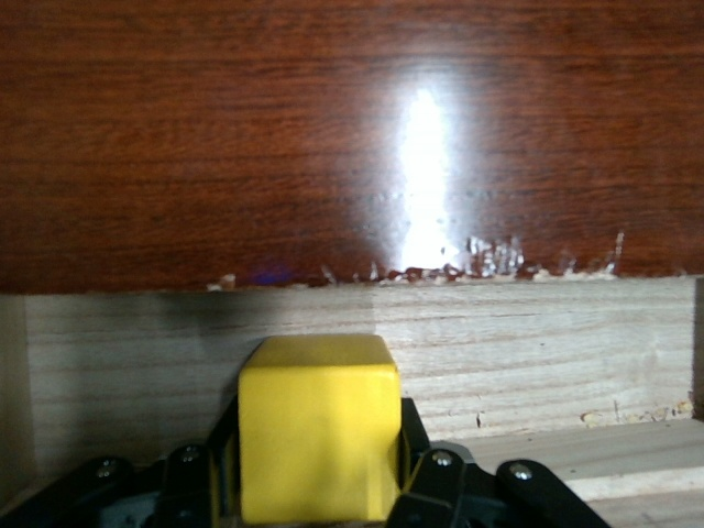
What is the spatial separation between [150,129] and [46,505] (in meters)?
0.087

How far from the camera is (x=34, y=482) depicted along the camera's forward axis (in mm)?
165

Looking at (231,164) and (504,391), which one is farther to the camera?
(504,391)

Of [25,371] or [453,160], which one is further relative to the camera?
[25,371]

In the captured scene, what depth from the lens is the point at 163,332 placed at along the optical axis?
17.3cm

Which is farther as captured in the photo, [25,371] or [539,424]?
[539,424]

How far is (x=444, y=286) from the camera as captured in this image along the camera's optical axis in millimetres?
187

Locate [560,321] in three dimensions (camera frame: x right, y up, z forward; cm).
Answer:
(9.5, -2.6, 19.5)

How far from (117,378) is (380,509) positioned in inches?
4.56

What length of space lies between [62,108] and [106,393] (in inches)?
4.93

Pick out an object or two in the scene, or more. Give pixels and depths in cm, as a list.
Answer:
- block [318,425]: 12.8 cm
- pale drawer wall [527,340]: 19.3 cm

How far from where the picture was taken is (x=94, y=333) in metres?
0.169

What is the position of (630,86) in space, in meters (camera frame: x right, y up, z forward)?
(0.067, 0.043, 0.102)

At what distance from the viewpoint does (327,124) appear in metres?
0.093

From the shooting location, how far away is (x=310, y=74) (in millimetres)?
93

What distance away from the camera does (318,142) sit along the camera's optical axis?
9.3 cm

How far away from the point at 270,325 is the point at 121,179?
0.101 metres

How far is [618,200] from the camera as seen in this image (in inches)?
4.00
